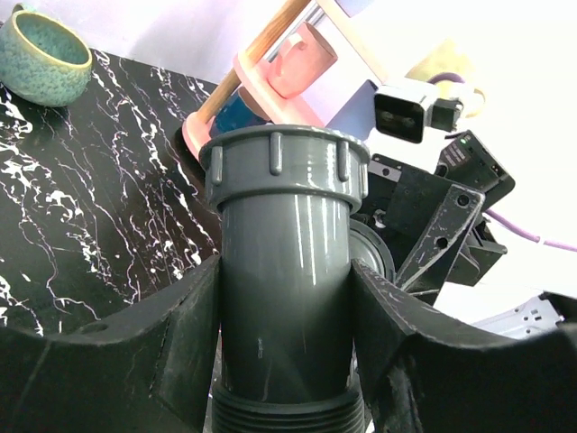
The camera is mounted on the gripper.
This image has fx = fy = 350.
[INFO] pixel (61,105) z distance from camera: 494 mm
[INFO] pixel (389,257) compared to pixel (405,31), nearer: pixel (389,257)
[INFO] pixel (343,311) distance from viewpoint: 118 mm
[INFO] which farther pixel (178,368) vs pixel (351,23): pixel (351,23)
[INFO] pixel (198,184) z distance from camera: 645 mm
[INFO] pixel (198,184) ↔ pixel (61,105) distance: 239 mm
